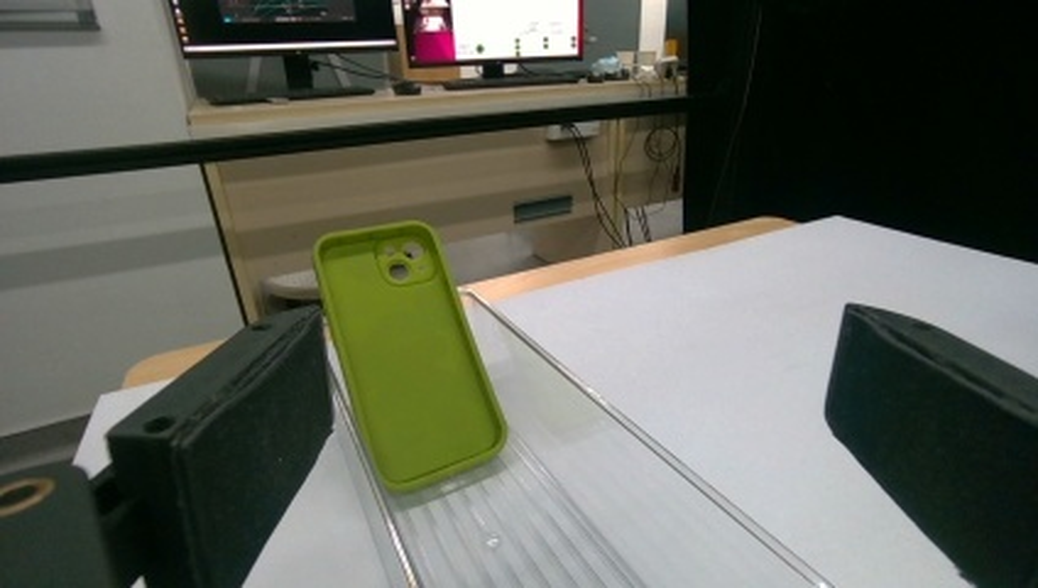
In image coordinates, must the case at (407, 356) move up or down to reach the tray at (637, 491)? Down.
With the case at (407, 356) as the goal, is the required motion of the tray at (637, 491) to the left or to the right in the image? Left.
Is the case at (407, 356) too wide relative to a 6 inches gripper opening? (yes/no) No.
